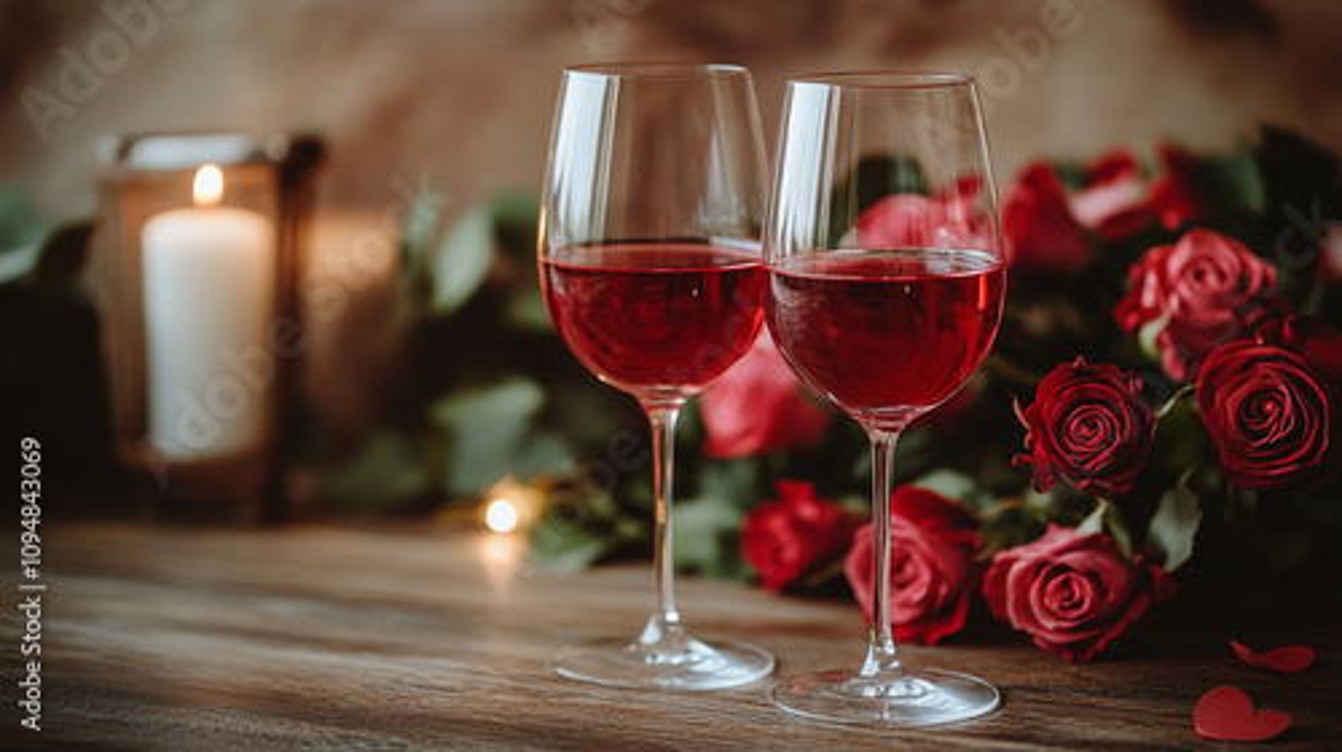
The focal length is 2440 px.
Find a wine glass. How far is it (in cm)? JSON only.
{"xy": [884, 315], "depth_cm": 81.6}
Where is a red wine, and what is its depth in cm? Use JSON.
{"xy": [887, 323], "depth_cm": 81.7}
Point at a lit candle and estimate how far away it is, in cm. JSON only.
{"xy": [208, 326], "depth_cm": 111.8}
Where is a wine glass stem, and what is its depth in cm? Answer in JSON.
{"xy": [881, 559], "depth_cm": 86.5}
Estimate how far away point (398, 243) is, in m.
1.183
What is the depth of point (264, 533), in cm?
112.5
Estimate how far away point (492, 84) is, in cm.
116.9
